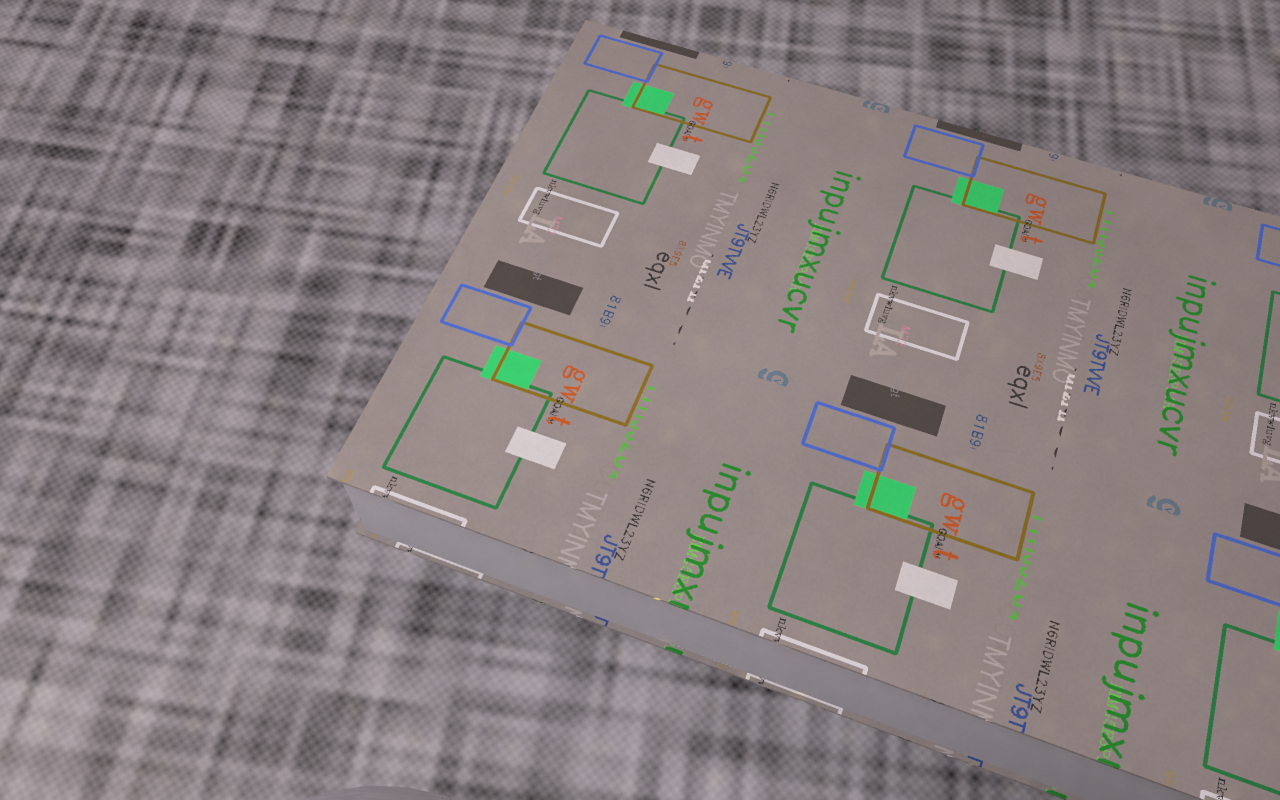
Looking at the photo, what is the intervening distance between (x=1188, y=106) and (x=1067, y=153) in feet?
0.149

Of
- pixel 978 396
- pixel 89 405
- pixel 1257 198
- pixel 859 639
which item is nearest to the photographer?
pixel 859 639

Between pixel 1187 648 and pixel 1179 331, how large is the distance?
0.263ft

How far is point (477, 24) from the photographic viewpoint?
0.378m

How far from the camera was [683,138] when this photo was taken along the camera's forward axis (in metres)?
0.312

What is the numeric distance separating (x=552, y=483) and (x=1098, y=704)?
0.124 m

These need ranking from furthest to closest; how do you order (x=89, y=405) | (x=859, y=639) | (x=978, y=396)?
1. (x=89, y=405)
2. (x=978, y=396)
3. (x=859, y=639)

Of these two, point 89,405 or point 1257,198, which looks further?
point 1257,198

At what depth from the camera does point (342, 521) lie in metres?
0.294

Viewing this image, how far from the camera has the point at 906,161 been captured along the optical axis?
30.9 cm

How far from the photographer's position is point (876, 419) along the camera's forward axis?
0.271 metres

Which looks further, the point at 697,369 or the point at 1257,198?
the point at 1257,198

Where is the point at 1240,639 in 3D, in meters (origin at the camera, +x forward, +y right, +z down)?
(0.246, 0.126, 0.050)

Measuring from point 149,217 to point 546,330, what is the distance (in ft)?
0.451

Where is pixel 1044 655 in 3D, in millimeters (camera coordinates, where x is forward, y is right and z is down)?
(244, 84, 53)

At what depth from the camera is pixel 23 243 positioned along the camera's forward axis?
1.097 ft

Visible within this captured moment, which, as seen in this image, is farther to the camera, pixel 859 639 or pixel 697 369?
pixel 697 369

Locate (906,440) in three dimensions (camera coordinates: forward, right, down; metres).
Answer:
(0.268, 0.061, 0.009)

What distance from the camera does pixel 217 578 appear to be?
0.938 ft

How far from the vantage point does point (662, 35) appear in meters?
0.377

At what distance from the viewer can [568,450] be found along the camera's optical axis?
26.6cm

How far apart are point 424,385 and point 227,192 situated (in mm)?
115

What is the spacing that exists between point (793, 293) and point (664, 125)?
0.062 m
